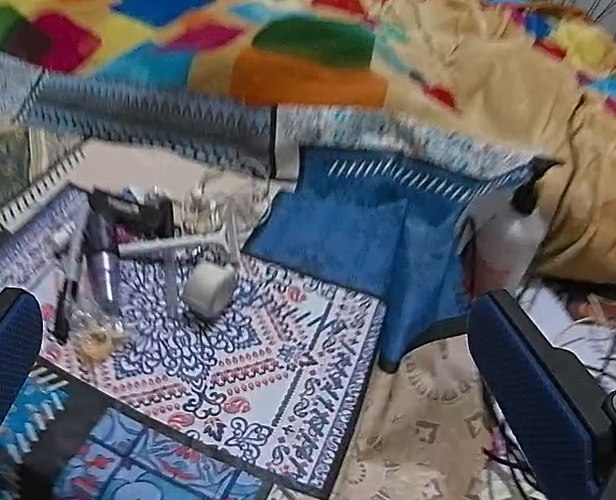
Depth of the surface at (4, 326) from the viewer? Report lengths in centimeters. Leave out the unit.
9.7

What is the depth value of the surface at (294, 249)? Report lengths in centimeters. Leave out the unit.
43.8

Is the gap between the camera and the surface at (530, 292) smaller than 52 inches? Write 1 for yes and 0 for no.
1

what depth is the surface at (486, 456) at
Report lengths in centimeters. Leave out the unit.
34.1

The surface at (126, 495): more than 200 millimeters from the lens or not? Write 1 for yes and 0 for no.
1

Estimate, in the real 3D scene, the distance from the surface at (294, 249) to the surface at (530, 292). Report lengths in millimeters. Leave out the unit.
294

